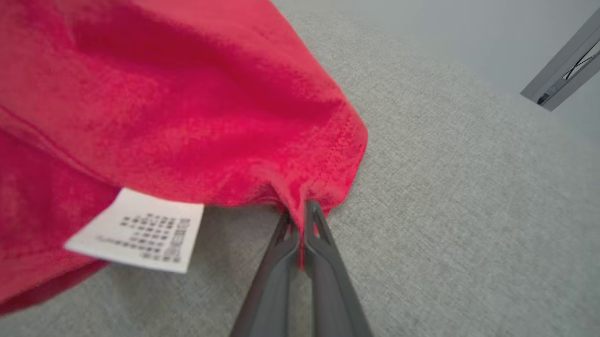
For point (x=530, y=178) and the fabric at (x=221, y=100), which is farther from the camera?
point (x=530, y=178)

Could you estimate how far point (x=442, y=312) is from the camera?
about 9.6 centimeters

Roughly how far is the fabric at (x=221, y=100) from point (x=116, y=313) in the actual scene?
about 10.0 centimeters

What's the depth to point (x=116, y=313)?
about 8.7 centimeters

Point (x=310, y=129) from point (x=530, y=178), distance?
about 14.6 centimeters

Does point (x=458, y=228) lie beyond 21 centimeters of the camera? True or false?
false

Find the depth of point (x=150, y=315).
about 8.7 centimeters

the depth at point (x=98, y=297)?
about 8.8 centimeters

